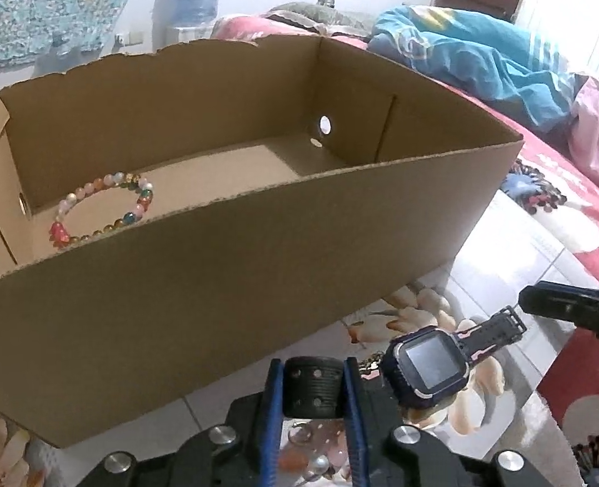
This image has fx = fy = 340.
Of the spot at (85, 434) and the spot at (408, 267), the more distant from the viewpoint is the spot at (408, 267).
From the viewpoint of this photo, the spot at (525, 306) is 0.186 m away.
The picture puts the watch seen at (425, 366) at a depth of 0.162 m.
